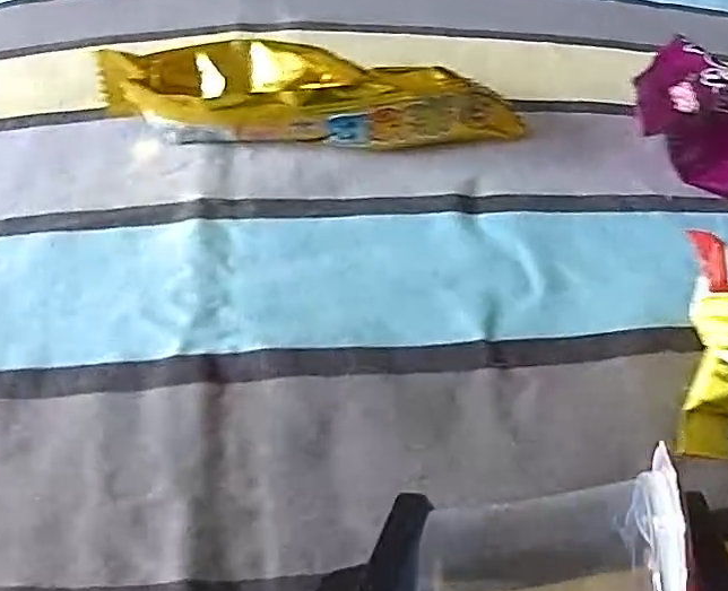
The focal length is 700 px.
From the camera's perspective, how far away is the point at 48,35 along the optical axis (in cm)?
24.9

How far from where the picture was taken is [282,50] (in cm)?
18.9

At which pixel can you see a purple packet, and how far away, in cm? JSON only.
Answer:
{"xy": [719, 127], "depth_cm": 18.0}

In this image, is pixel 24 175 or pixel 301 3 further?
pixel 301 3

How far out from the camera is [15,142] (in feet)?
0.664

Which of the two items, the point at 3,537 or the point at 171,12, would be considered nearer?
the point at 3,537

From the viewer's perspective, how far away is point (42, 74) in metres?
0.230

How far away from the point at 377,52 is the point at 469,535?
178mm

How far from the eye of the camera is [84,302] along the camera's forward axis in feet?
0.528

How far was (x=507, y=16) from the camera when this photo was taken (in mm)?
271

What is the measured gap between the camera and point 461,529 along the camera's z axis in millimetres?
126

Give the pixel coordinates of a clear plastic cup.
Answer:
(527, 550)

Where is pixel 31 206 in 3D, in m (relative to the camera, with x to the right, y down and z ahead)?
(-0.097, -0.026, 0.183)

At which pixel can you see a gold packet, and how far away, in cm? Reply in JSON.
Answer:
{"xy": [306, 98], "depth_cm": 18.5}

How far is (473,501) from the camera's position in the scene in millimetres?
131

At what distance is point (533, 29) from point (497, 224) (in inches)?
4.93

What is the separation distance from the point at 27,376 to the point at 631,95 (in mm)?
218

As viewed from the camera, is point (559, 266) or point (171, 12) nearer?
point (559, 266)

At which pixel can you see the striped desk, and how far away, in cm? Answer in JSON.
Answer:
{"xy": [103, 290], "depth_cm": 16.4}

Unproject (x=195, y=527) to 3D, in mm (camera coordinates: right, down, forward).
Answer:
(-34, 43, 126)

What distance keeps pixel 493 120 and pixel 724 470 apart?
0.405 ft
